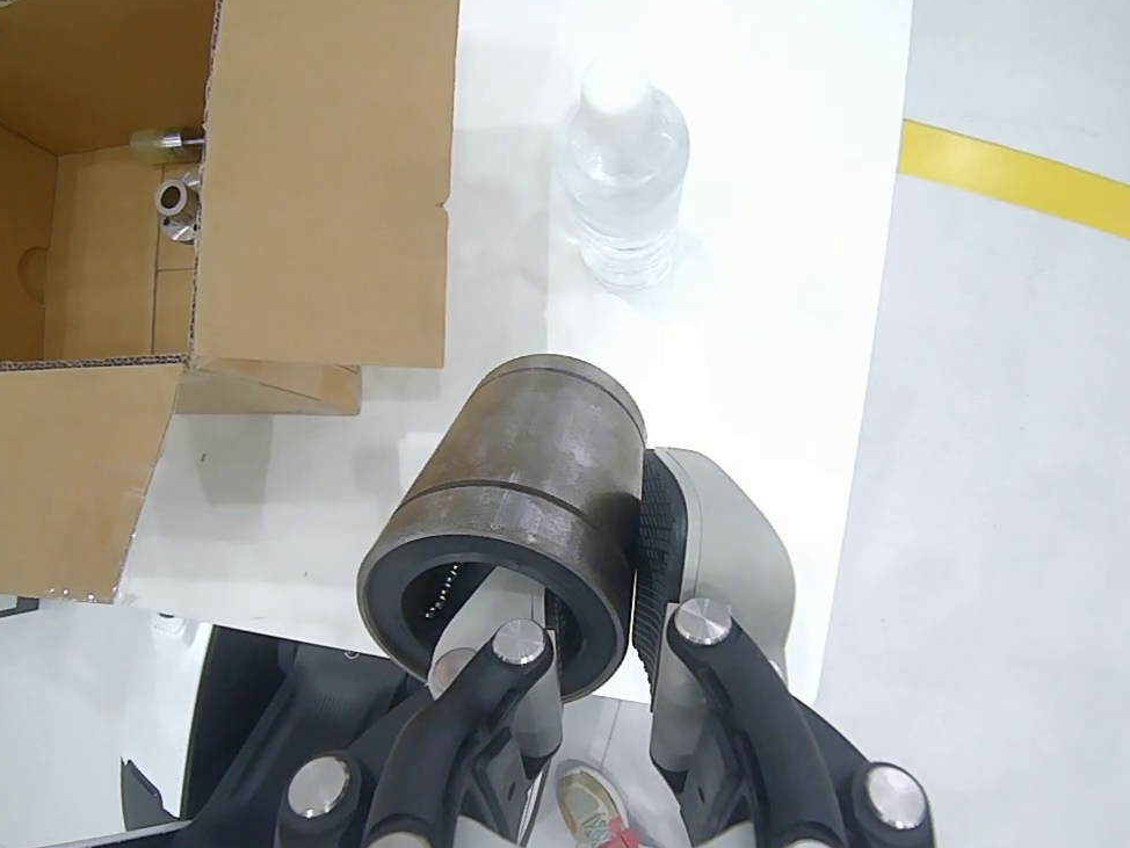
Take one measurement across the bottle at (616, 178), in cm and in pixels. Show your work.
True size: about 6.6 cm
Endpoints: (556, 170), (682, 187)
Size in pixels = sqrt((682 - 556)^2 + (187 - 170)^2) = 127 px
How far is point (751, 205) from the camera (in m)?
0.412
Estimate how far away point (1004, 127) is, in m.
1.035
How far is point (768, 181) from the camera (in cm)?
41.1
